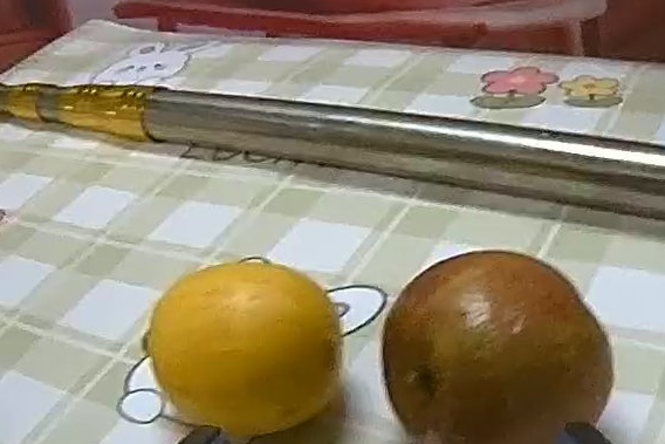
The lemon @ (242, 340) — how wide is it in reality? In inches, please.
~2.4 inches
